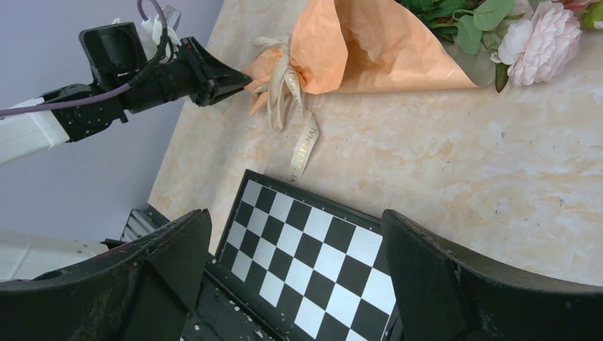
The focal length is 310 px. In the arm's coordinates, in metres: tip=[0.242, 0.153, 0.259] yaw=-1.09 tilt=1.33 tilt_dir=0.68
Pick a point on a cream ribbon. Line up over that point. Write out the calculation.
Cream ribbon: at (283, 78)
Spot straight below the gripper: (438, 261)
Error right in the image ~ -0.176 m
Error up in the image ~ 0.289 m
Image right, in the arm's axes = (cos(yaw), sin(yaw)) = (cos(-1.09), sin(-1.09)) = (0.462, -0.887)
Image up, in the arm's axes = (-sin(yaw), cos(yaw)) = (0.887, 0.462)
Move = error right * image right + error up * image up = -0.176 * (0.462, -0.887) + 0.289 * (0.887, 0.462) = (0.175, 0.290) m
Goal = tip + move = (0.242, 0.153) + (0.175, 0.290) = (0.417, 0.443) m
Length of the move = sqrt(0.175**2 + 0.290**2) = 0.339 m
Lined up before moving (within 0.02 m)? 0.339 >= 0.02, so no
